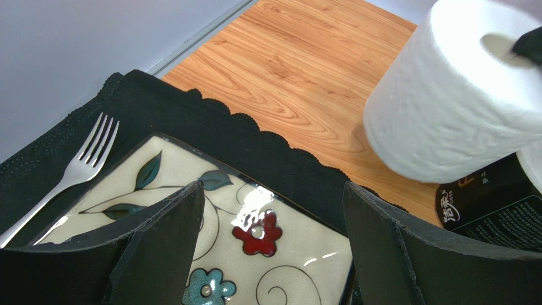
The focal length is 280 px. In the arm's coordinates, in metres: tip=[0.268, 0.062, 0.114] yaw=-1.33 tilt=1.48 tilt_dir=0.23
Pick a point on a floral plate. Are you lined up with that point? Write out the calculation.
Floral plate: pixel (299, 216)
Spot straight below the gripper: (254, 239)
Offset right in the image ≈ 0.036 m
Offset up in the image ≈ 0.019 m
Image right, in the arm's axes = (cos(yaw), sin(yaw)) = (cos(-1.33), sin(-1.33)) = (0.238, -0.971)
Image up, in the arm's axes = (-sin(yaw), cos(yaw)) = (0.971, 0.238)
Move = offset right × image right + offset up × image up = 0.036 × (0.238, -0.971) + 0.019 × (0.971, 0.238) = (0.027, -0.030) m
Target = tip + move = (0.268, 0.062) + (0.027, -0.030) = (0.295, 0.032) m
Distance to move = √(0.027² + (-0.030)²) = 0.040 m
Lined up (within 0.02 m)? 0.040 ≥ 0.02, so no
